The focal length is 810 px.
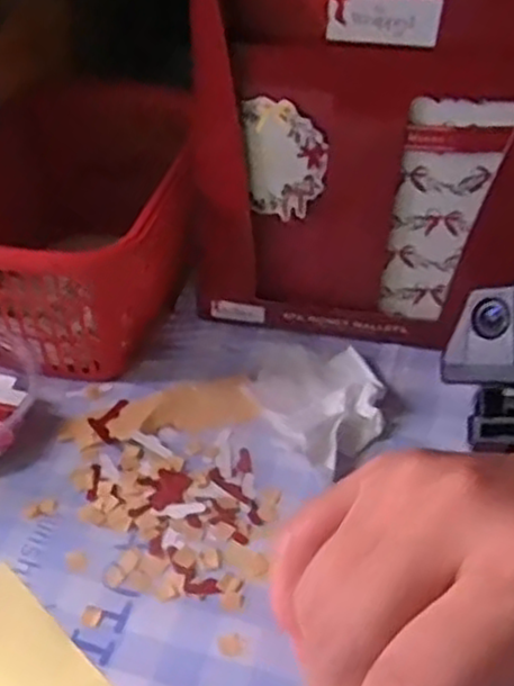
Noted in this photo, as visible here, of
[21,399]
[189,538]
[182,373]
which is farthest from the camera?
[182,373]

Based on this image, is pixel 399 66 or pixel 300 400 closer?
pixel 399 66

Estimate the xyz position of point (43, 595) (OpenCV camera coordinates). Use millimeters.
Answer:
(-109, 129, 395)

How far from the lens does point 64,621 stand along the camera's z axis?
1.263 ft

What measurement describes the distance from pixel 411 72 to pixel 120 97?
22.7cm

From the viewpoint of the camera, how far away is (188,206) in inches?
20.46

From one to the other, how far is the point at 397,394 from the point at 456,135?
0.512 feet

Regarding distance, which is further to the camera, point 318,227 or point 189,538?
point 318,227

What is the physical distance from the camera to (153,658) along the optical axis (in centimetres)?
37.3

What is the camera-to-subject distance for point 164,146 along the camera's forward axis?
1.973 ft

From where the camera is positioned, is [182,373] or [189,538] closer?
[189,538]

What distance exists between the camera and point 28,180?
2.240ft

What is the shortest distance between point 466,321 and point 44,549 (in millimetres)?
266

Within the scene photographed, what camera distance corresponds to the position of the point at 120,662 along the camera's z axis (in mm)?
369

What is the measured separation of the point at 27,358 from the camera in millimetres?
508

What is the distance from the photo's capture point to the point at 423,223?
0.49 m

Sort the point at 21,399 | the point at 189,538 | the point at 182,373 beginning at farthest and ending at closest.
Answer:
the point at 182,373, the point at 21,399, the point at 189,538

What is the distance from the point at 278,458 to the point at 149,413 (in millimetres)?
85

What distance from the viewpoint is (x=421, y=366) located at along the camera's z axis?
0.54 m

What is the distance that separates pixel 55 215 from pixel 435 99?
1.200ft

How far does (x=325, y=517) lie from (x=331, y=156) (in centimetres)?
29.6

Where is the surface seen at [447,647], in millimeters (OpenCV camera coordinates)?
(41, 66, 177)

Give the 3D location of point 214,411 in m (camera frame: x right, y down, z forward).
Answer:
(-0.027, 0.042, 0.497)
